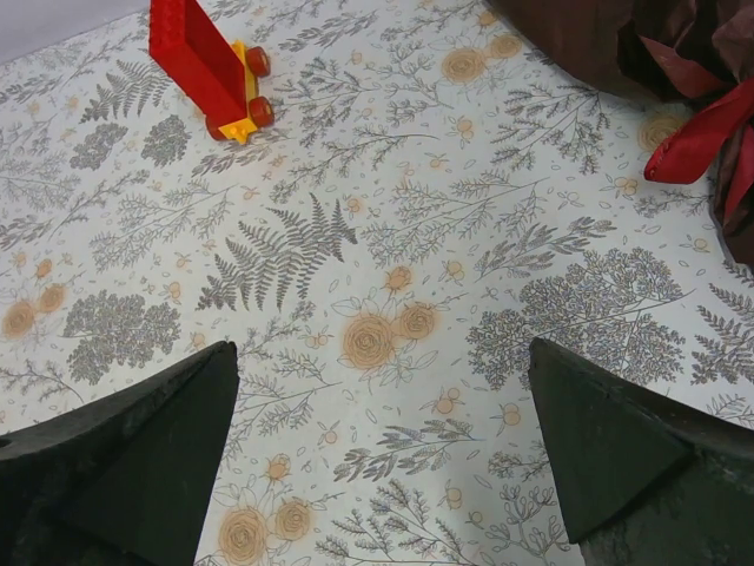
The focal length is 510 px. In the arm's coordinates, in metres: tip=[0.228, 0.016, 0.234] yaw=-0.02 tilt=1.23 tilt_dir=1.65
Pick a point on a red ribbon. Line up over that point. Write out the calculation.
Red ribbon: at (680, 162)
Spot straight below the gripper: (472, 419)
Gap right in the image ≈ 0.145 m
Gap up in the image ≈ 0.149 m
Image right, in the arm's axes = (cos(yaw), sin(yaw)) = (cos(-0.02), sin(-0.02)) = (1.000, -0.020)
Image up, in the arm's axes = (-sin(yaw), cos(yaw)) = (0.020, 1.000)
Move = gap right * image right + gap up * image up = 0.145 * (1.000, -0.020) + 0.149 * (0.020, 1.000) = (0.148, 0.146) m
Goal = tip + move = (0.228, 0.016) + (0.148, 0.146) = (0.376, 0.162) m
Distance to move = sqrt(0.148^2 + 0.146^2) = 0.208 m
Lined up to begin with (within 0.02 m)? 0.208 >= 0.02, so no
